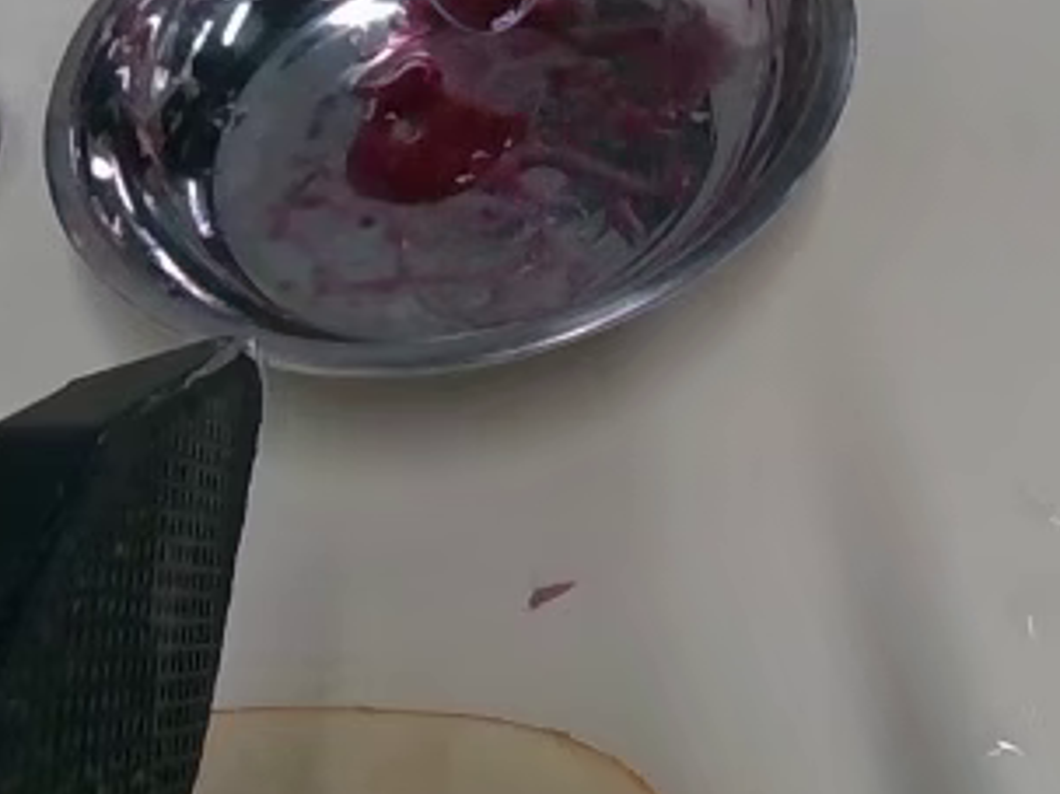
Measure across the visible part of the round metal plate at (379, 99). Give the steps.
Real span ≈ 14.0 cm
Edge pixels: (47, 137), (853, 45)
Span in the image = √((853 - 47)² + (137 - 45)²) = 811 px
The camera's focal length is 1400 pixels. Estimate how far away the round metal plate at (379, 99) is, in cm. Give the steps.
Distance = focal length × real span / span in the image = 1400 × 14.0 / 811 = 24.2 cm
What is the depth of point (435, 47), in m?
0.272
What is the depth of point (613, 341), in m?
0.230
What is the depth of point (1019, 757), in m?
0.181
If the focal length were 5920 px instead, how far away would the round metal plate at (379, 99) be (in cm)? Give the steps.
Distance = focal length × real span / span in the image = 5920 × 14.0 / 811 = 102.2 cm
